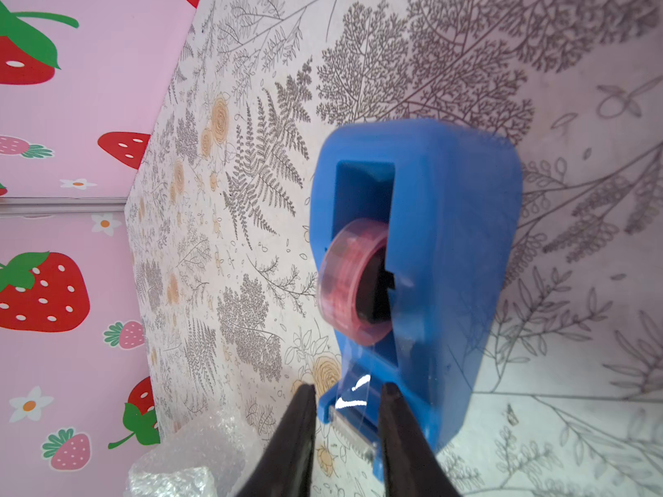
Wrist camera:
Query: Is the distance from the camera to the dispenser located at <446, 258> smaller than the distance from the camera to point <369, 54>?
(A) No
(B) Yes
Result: B
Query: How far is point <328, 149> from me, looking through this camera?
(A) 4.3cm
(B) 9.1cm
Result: B
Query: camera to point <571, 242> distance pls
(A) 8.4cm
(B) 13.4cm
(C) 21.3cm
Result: A
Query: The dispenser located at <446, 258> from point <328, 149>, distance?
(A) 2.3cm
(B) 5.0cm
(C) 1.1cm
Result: B
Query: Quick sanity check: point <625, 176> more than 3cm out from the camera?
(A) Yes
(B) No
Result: A
